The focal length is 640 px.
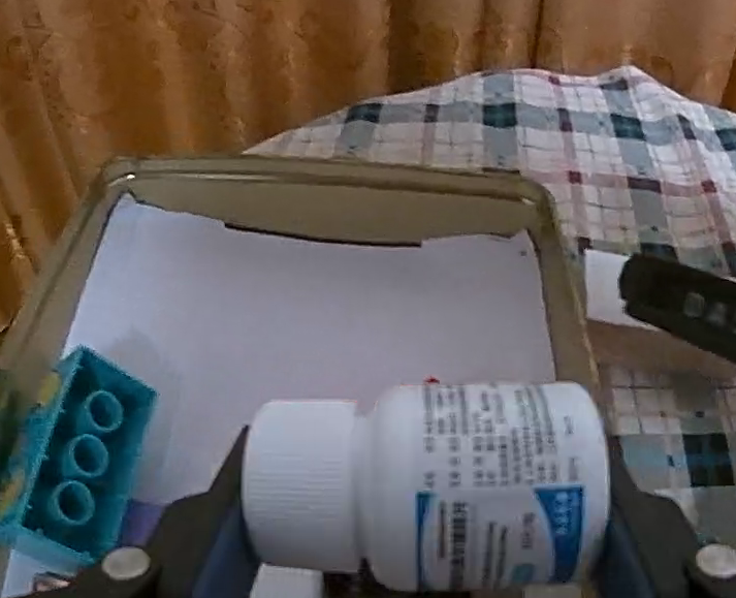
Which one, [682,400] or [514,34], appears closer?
[682,400]

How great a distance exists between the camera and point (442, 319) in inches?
10.27

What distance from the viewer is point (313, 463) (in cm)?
9.3

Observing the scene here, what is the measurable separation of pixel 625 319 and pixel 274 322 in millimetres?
143

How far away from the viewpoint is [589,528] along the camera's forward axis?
8.6 centimetres

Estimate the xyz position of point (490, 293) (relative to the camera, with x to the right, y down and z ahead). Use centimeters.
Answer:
(5.3, -0.2, 26.8)

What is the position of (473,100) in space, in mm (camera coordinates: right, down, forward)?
(63, -121, 369)

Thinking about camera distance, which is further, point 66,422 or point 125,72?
point 125,72

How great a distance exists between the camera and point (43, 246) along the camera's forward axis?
2.583ft

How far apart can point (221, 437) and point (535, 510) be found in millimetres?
158

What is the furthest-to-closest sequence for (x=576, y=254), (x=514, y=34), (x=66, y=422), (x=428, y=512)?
(x=514, y=34) > (x=576, y=254) > (x=66, y=422) > (x=428, y=512)

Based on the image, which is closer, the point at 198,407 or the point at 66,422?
the point at 66,422

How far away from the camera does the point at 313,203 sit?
0.911 ft

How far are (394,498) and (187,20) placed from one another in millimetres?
656

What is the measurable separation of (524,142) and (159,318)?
0.720 ft

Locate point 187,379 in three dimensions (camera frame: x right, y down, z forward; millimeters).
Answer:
(-70, 31, 235)

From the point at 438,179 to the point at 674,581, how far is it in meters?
0.21

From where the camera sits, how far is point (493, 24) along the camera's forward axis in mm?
524

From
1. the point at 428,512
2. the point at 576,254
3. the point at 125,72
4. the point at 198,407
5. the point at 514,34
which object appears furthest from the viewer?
the point at 125,72

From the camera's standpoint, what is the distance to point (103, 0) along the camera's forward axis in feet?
1.84

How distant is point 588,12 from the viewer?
48.8 centimetres

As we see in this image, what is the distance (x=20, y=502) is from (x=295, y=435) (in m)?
0.11

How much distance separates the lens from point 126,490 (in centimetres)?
17.7
